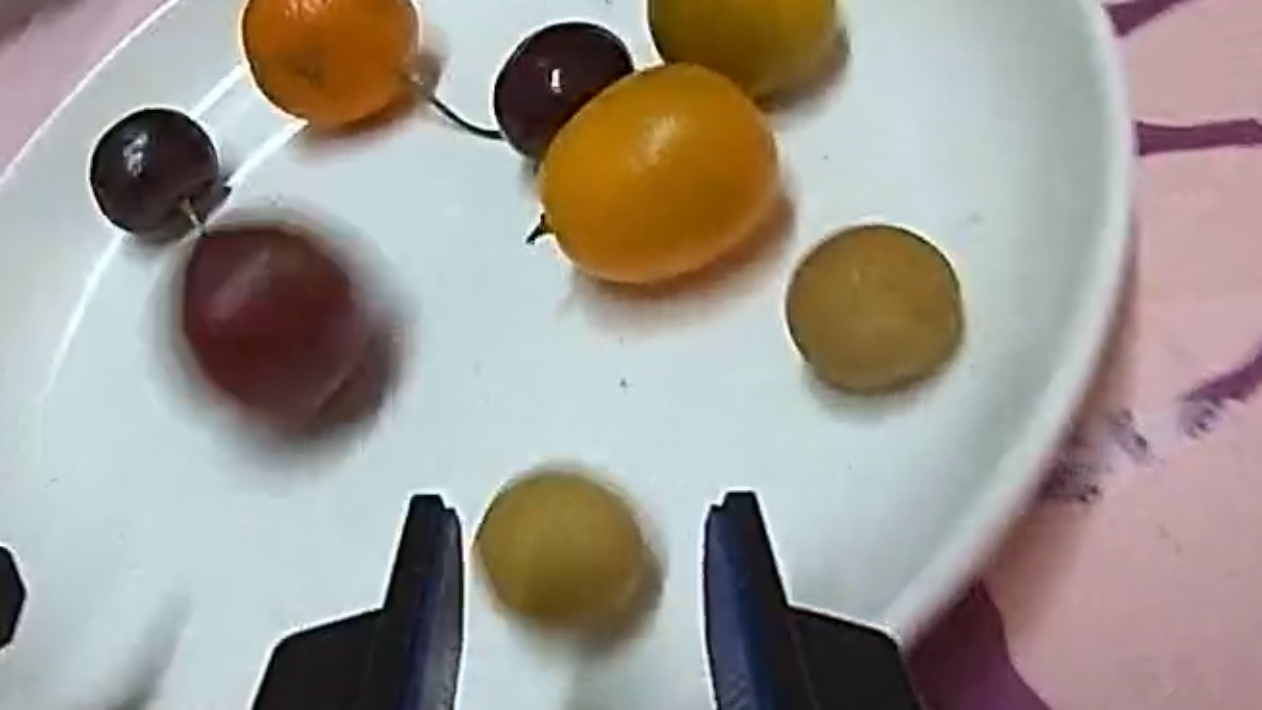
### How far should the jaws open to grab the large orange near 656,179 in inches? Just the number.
1.5

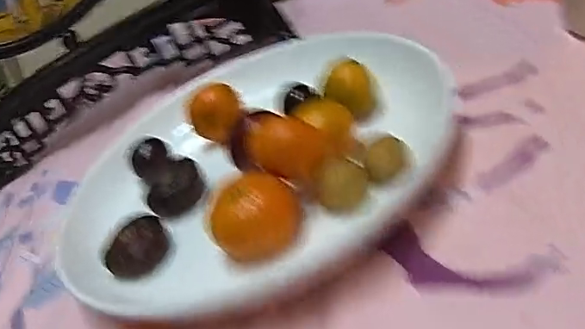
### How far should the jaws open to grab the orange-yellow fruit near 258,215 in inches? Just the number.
1.7

